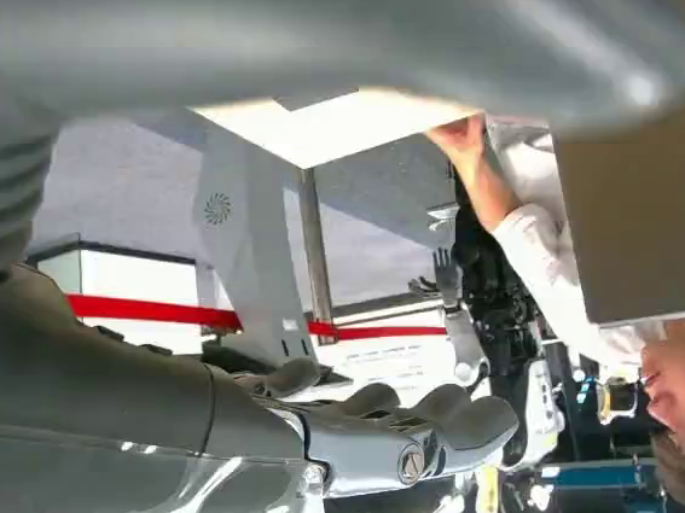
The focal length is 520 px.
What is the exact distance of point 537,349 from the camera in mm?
2031

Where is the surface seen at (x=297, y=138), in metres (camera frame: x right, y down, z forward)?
(-0.046, -0.126, 0.564)

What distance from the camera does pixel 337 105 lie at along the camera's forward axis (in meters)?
0.502

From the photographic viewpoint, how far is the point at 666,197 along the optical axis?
22.3cm

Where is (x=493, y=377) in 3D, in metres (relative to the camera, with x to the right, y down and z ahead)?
(0.565, 0.451, 1.906)

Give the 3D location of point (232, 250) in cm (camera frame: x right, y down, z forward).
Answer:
(-31.3, -1.7, 153.2)

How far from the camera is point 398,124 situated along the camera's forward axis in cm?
55.8

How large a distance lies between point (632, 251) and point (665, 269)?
15 millimetres

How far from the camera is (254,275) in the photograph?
4.888 feet

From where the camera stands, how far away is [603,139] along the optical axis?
0.245 metres

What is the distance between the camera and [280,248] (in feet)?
5.270

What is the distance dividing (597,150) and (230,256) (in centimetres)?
136.6

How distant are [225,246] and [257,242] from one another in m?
0.103

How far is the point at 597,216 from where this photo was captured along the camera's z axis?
0.234 m

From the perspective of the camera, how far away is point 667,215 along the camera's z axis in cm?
22.0
